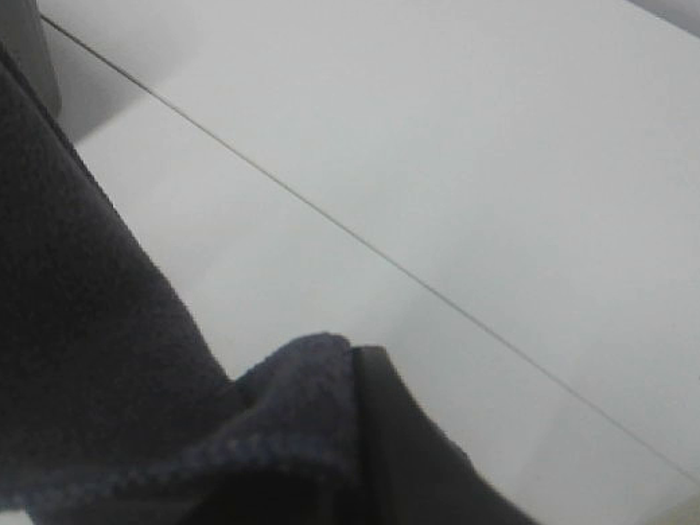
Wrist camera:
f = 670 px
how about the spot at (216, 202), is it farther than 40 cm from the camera Yep
